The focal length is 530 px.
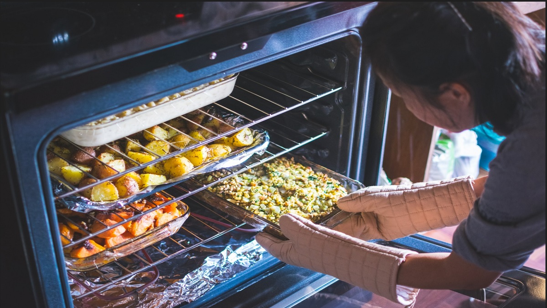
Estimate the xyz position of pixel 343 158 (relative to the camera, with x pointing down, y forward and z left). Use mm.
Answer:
(12, 1596, -208)

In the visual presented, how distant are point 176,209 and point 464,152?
1563 millimetres

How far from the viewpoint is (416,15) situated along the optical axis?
2.82ft

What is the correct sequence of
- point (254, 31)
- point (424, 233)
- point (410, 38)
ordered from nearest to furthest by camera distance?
point (410, 38), point (254, 31), point (424, 233)

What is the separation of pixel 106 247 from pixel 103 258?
55 millimetres

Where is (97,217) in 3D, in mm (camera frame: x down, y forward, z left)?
(150, 1248, 413)

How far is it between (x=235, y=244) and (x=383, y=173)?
2.61 ft

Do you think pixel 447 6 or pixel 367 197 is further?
pixel 367 197

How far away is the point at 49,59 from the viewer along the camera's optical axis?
0.88 m

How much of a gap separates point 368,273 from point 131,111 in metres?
0.61

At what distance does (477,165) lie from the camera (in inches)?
101

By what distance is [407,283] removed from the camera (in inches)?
41.8

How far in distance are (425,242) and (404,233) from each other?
14cm

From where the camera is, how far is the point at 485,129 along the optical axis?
7.75ft

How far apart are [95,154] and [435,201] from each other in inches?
33.3

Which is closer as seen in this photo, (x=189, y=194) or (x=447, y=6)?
(x=447, y=6)

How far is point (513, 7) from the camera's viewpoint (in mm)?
925

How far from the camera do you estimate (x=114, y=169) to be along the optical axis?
1.18 metres

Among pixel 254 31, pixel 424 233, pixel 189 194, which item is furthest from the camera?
pixel 424 233

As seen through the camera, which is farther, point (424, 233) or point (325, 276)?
point (424, 233)

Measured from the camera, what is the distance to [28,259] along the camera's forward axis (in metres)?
0.92

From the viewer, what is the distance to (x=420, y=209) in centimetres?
134

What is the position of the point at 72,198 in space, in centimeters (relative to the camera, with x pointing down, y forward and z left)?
(9, 113, 42)
